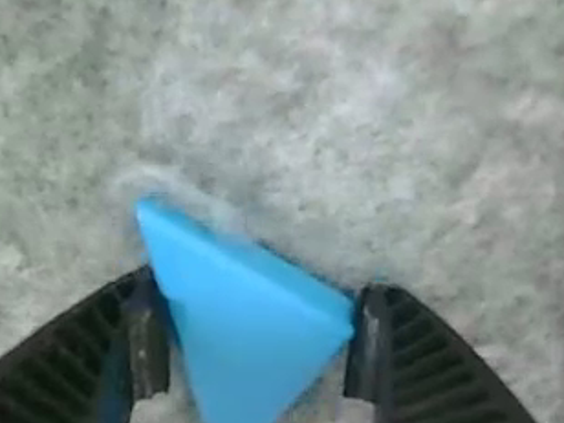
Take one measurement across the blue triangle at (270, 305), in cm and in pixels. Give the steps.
Real span ≈ 2.3 cm
Edge pixels: (177, 337), (329, 286)
Span in pixels = √((329 − 177)² + (337 − 286)²) = 160 px
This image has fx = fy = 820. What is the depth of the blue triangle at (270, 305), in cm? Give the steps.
Depth = focal length × real span / span in pixels = 820 × 2.3 / 160 = 11.8 cm
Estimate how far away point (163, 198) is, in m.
0.112
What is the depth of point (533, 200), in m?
0.110
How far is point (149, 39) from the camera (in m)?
0.101
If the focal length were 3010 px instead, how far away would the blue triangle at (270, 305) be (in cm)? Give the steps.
Depth = focal length × real span / span in pixels = 3010 × 2.3 / 160 = 43.3 cm
